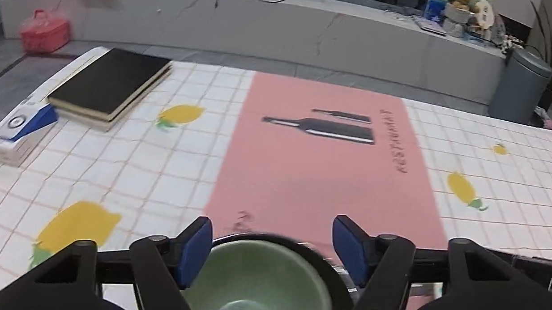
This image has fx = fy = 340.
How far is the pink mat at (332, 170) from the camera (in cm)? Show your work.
True size ≈ 28.9 cm
Edge pixels: (227, 147), (432, 192)
Apparent size = sqrt((432 - 227)^2 + (192 - 147)^2) = 210 px
Depth = focal length * true size / apparent size = 340 * 28.9 / 210 = 46.8 cm
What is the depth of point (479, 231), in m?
0.370
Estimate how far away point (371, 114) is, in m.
0.559
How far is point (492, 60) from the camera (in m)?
1.424
